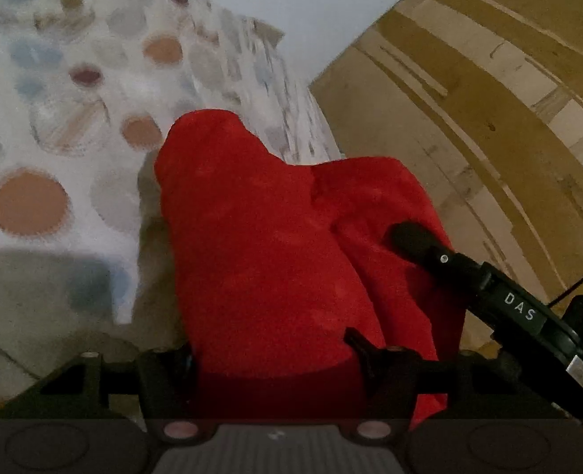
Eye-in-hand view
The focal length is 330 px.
Depth reading at the patterned bedspread at column 30, row 200? No need to be exact.
Answer:
18 centimeters
Depth reading at the surface at column 527, row 133? No need to be exact.
Answer:
74 centimeters
Depth reading at the surface at column 101, row 231? No need to be exact.
Answer:
21 centimeters
Depth reading at the surface at column 505, row 21? No need to be exact.
Answer:
81 centimeters
Depth reading at the surface at column 475, row 203? No need to be exact.
Answer:
83 centimeters
Depth reading at the surface at column 133, row 80? No need to be exact.
Answer:
32 centimeters
